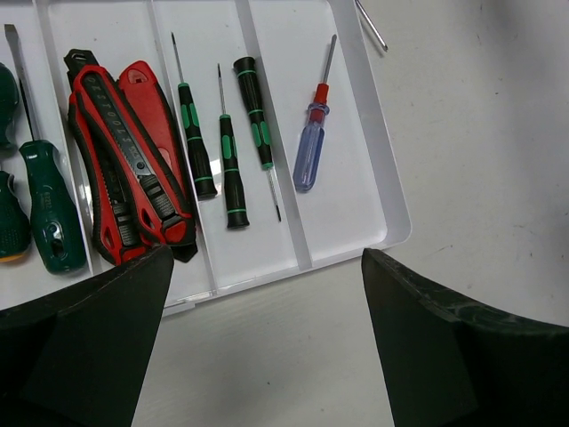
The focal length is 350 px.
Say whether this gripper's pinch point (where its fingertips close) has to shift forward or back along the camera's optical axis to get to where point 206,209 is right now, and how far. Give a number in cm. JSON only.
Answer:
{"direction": "forward", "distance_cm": 14.6}

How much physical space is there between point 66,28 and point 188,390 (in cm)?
30.8

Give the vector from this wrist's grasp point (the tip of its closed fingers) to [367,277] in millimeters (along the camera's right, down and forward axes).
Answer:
(42, 8, -7)

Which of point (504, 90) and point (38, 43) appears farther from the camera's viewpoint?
point (504, 90)

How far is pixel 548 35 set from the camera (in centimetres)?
45.7

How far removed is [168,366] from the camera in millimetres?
278

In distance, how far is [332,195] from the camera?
1.098ft

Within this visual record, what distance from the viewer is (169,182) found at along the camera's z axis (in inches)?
10.03

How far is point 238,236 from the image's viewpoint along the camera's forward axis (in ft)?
0.99

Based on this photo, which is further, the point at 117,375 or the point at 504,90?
the point at 504,90

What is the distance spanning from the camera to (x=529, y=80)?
43.7cm

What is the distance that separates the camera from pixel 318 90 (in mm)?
327

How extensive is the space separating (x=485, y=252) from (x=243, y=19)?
1.151 feet

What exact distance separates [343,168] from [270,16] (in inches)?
6.42

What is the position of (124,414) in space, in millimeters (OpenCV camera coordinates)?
(-48, 61, 107)

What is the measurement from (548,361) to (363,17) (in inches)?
15.84

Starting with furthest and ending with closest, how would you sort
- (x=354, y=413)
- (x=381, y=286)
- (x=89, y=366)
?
(x=354, y=413)
(x=381, y=286)
(x=89, y=366)

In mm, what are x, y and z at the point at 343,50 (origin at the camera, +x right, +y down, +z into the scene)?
(67, -170, 353)

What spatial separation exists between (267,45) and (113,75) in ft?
0.46

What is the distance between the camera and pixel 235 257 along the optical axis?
300 millimetres

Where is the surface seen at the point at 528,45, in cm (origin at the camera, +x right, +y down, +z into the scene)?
(32.2, -22.0, 44.3)

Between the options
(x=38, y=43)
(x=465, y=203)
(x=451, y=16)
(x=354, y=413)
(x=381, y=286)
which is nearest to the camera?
(x=381, y=286)

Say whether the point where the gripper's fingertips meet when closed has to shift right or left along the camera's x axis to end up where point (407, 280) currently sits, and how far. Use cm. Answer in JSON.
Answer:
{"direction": "right", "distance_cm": 4.4}

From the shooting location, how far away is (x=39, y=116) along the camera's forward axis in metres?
0.27

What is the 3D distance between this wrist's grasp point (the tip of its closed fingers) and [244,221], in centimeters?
14.2

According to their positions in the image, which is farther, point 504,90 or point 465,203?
point 504,90

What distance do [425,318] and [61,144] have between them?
0.932 feet
